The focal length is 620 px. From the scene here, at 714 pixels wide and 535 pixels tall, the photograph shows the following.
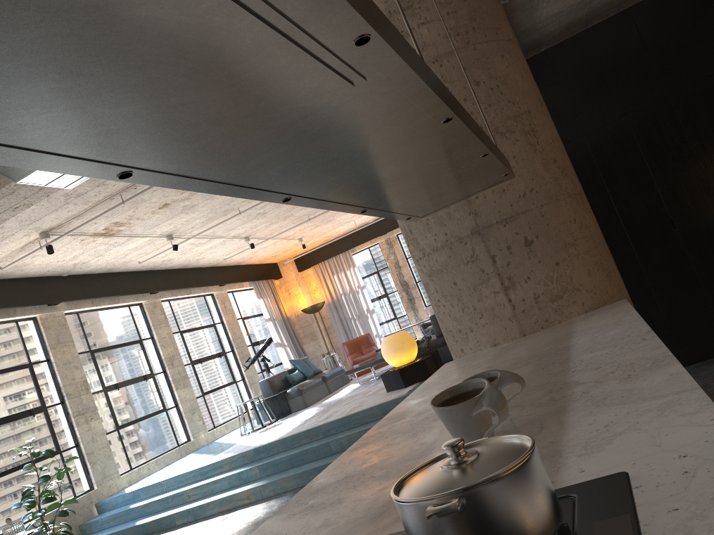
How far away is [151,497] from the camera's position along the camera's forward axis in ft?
26.2

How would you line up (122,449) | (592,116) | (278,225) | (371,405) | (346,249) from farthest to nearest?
1. (346,249)
2. (278,225)
3. (122,449)
4. (371,405)
5. (592,116)

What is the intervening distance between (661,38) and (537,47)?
42.5 inches

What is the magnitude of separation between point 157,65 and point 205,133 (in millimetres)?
264

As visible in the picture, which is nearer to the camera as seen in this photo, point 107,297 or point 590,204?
point 590,204

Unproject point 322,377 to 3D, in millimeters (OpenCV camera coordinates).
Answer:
(-615, 1972, 11138)

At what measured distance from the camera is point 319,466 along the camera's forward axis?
6.47 m

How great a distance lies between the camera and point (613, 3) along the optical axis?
5.54 m

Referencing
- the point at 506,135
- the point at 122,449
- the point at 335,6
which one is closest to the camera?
the point at 335,6

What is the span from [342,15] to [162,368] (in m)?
10.6

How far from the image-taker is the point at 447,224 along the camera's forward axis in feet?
11.1

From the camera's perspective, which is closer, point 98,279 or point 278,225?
point 98,279

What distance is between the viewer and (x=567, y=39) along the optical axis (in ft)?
18.1

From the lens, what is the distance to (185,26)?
0.73 m

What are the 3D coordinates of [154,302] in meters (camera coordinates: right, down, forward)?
(-3.61, 0.63, 11.12)

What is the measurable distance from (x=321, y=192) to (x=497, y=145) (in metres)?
1.77

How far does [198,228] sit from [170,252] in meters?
1.05

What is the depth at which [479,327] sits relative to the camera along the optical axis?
3.37m

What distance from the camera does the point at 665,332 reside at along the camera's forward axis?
533cm

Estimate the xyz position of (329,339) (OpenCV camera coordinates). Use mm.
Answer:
(-651, 1703, 14802)

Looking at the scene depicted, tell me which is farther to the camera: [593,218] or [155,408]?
[155,408]

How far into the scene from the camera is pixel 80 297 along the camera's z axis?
30.5ft

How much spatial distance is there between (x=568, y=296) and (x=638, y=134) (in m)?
2.82
